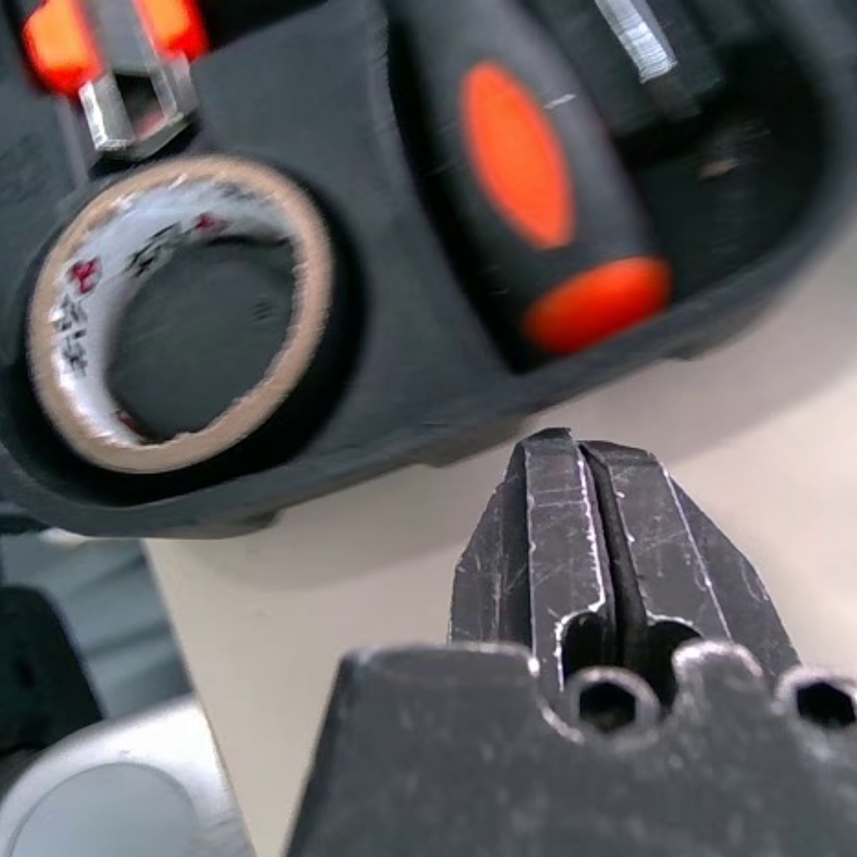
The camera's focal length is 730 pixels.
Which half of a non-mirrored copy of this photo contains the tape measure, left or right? left
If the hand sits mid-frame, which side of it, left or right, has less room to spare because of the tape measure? left
